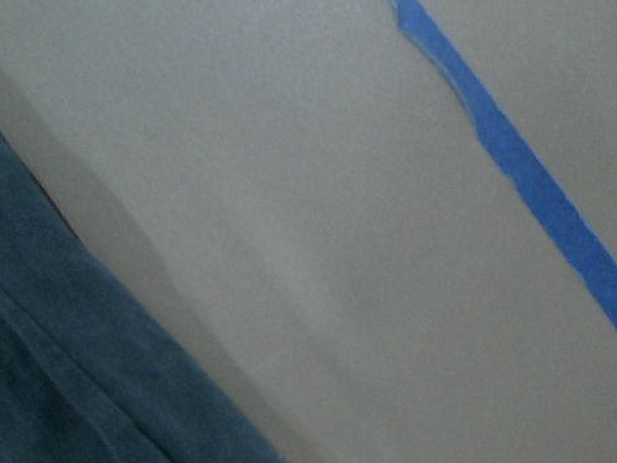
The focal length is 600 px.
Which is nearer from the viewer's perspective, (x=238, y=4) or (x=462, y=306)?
(x=462, y=306)

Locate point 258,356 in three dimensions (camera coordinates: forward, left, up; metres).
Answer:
(0.183, 0.015, -0.038)

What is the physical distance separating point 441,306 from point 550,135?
5.7 cm

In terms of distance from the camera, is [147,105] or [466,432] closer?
[466,432]

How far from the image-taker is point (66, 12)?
0.685ft

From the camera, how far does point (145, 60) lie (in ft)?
0.66

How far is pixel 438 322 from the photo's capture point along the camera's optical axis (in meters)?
0.17

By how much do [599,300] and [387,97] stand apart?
8.2 centimetres

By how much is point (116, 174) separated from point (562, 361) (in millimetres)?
147

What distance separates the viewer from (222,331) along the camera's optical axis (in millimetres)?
187

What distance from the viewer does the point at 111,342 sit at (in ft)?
0.60

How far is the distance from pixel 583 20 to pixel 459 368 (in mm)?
103

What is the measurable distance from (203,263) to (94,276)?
0.04 metres

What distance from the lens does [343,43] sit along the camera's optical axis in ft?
0.61

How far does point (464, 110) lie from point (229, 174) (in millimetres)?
73

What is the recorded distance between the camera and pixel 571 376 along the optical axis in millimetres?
164

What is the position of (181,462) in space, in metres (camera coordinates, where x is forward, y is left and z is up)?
(0.172, 0.037, -0.067)

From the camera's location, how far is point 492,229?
172mm

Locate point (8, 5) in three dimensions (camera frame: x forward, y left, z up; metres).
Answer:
(0.214, 0.107, 0.080)

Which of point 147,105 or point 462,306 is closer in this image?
point 462,306

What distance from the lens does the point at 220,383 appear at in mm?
186
